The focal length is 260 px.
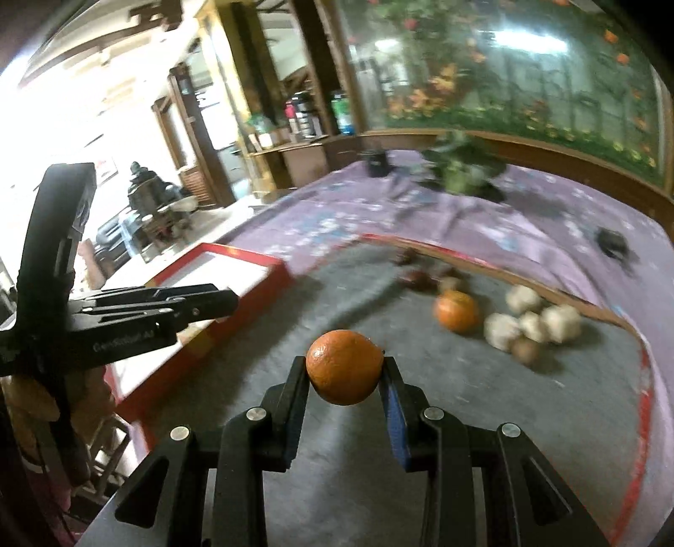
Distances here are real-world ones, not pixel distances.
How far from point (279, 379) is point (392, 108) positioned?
5.057 feet

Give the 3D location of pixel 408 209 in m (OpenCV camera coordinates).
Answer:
(0.112, -0.146, 0.394)

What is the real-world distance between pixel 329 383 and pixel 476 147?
0.422 meters

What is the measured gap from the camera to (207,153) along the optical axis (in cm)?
301.2

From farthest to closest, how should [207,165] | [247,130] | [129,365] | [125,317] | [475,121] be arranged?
[207,165], [247,130], [475,121], [129,365], [125,317]

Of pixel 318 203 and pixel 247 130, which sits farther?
pixel 247 130

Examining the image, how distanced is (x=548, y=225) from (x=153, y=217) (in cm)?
343.3

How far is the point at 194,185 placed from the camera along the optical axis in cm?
355.8

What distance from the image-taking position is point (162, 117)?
117.12 inches

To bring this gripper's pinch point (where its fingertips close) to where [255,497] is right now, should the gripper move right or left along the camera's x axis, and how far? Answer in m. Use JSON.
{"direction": "left", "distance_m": 0.021}

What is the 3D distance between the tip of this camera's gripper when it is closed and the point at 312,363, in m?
0.027

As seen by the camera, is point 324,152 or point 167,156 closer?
point 324,152

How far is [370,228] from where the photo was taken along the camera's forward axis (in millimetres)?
373

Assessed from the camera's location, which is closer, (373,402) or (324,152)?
(373,402)

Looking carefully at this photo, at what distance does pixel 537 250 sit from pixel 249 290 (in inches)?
13.30

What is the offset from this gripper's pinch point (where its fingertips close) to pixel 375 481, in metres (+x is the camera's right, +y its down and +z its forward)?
(0.022, 0.080, 0.005)

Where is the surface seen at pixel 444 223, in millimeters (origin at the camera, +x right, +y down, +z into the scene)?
(149, -107, 338)

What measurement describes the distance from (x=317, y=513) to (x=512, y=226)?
38.2 cm

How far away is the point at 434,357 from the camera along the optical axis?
7.64 inches

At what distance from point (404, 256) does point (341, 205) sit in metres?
0.241

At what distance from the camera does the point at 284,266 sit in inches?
11.81

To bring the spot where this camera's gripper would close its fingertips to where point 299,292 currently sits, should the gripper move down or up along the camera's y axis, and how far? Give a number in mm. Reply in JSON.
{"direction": "up", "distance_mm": 44}

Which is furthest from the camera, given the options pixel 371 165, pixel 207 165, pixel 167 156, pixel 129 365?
pixel 167 156

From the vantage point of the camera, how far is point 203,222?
328.1cm

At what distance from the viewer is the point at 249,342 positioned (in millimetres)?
248

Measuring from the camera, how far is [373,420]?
0.167m

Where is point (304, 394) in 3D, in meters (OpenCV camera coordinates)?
(-0.014, 0.039, 0.101)
